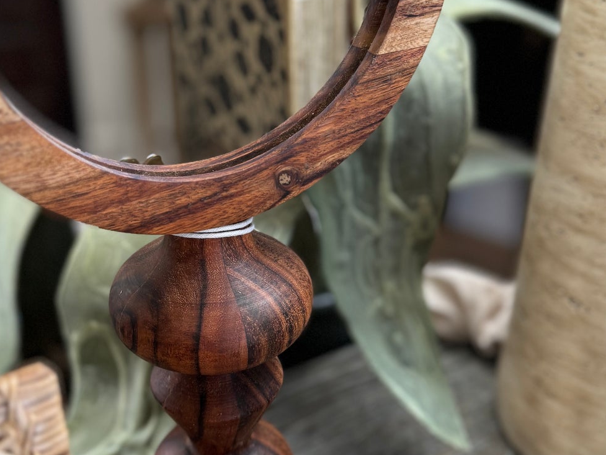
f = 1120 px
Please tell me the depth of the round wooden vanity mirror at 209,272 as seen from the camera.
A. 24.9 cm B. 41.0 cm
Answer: B
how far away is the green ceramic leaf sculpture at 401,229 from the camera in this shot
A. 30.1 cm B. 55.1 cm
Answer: B
